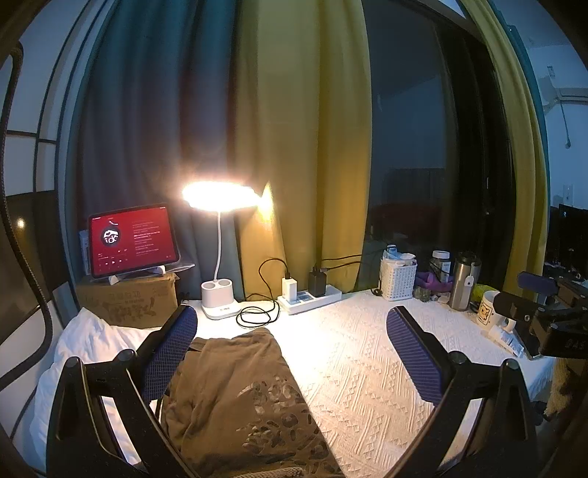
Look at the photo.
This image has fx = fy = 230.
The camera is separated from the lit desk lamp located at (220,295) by 58.8 cm.
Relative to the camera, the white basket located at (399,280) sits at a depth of 62.2 cm.
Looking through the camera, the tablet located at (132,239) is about 46.1 cm away.
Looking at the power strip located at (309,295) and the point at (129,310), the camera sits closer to the point at (129,310).
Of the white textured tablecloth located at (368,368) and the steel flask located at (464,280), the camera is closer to the white textured tablecloth.
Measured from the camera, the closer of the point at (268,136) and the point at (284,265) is the point at (268,136).
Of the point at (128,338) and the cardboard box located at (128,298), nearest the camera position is the point at (128,338).
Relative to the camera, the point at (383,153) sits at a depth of 77.0 cm.
